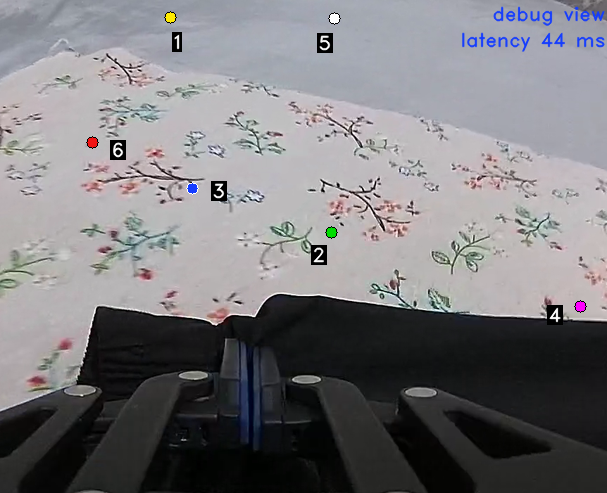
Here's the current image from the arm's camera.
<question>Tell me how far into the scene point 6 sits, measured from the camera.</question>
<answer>281 mm</answer>
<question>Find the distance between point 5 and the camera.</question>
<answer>530 mm</answer>
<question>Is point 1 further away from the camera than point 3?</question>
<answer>yes</answer>
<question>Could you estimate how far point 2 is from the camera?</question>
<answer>252 mm</answer>
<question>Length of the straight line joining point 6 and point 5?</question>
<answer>346 mm</answer>
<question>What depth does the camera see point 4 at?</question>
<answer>237 mm</answer>
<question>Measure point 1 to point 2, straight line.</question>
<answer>343 mm</answer>
